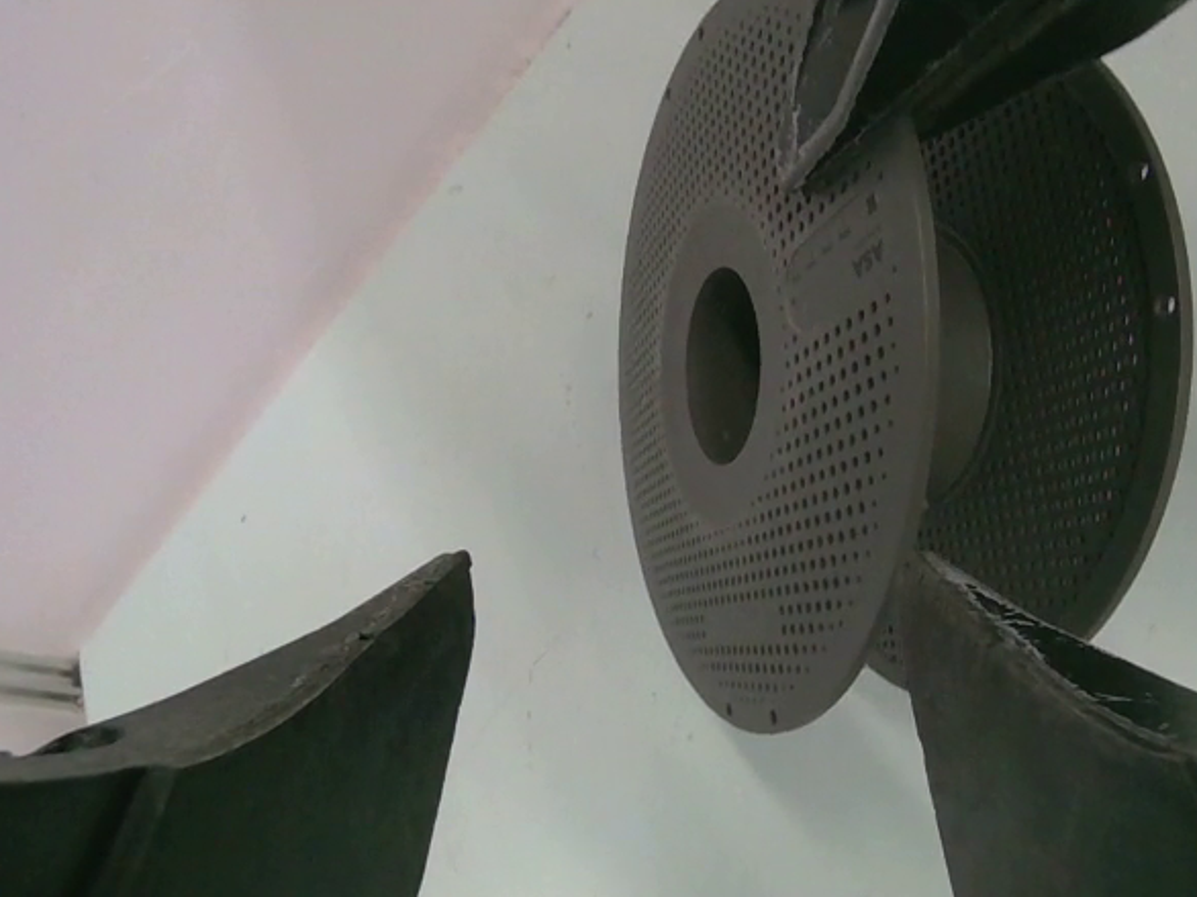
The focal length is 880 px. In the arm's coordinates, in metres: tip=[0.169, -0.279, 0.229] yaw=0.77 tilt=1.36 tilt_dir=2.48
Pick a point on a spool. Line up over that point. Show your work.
Spool: at (805, 444)
Where the gripper would land: (820, 644)
Gap right in the image ≈ 0.006 m
Gap up in the image ≈ 0.042 m
Image right, in the arm's axes = (cos(yaw), sin(yaw)) = (cos(0.77), sin(0.77)) = (0.718, 0.696)
Image up, in the arm's axes = (-sin(yaw), cos(yaw)) = (-0.696, 0.718)
Move = gap right · image right + gap up · image up = 0.006 · (0.718, 0.696) + 0.042 · (-0.696, 0.718) = (-0.025, 0.034) m
New position = tip + move = (0.169, -0.279) + (-0.025, 0.034) = (0.144, -0.245) m
Length of the move = √((-0.025)² + 0.034²) = 0.042 m
Lined up before the move (within 0.02 m)? 0.042 ≥ 0.02, so no
